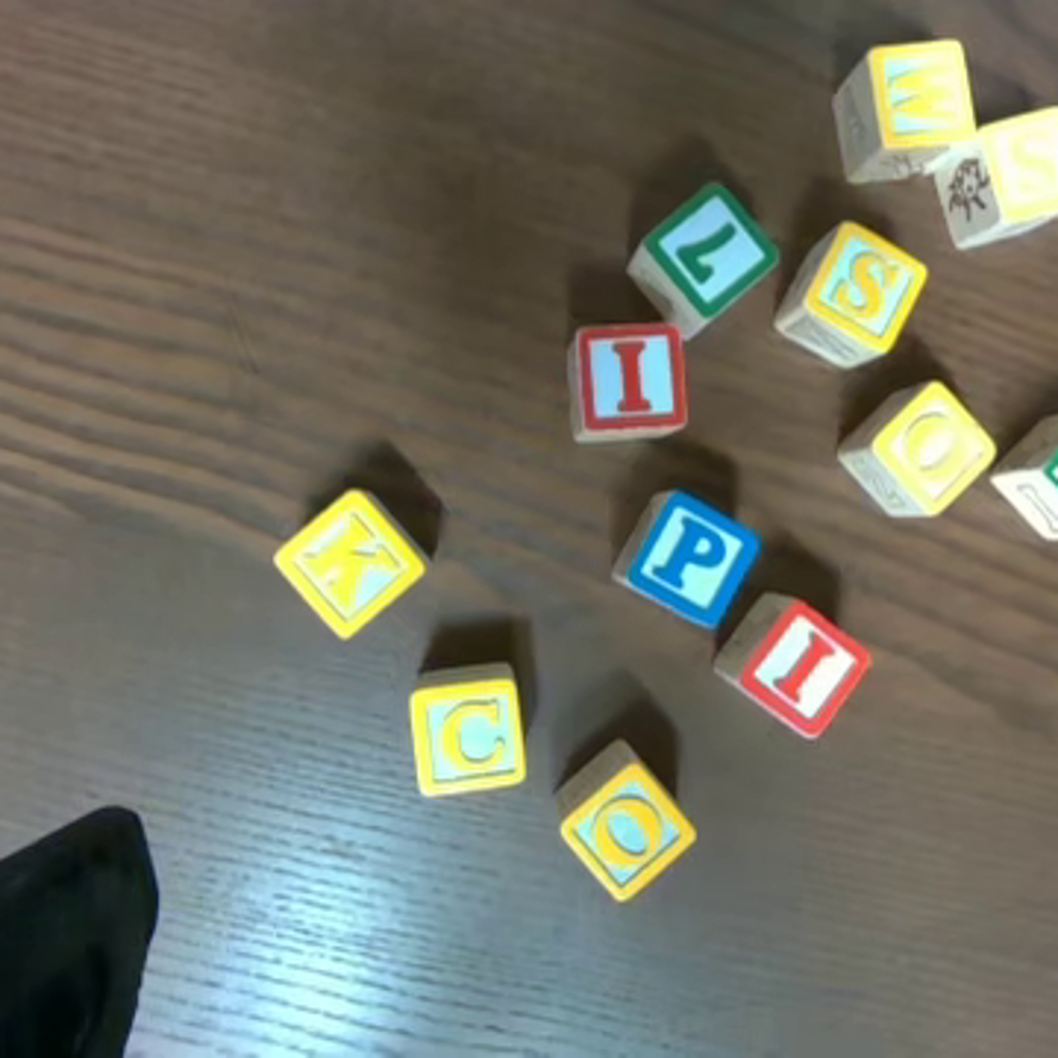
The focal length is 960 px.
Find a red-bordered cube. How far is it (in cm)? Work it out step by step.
Pixel: (789, 659)
Edge pixels: (741, 622), (844, 700)
Size in pixels = sqrt((844 - 741)^2 + (700 - 622)^2) = 129 px
Actual size: about 3.7 cm
Depth = focal length * actual size / size in pixels = 960 * 3.7 / 129 = 27.5 cm
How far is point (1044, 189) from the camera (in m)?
0.28
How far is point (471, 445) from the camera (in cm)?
29.3
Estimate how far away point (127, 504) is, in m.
0.28
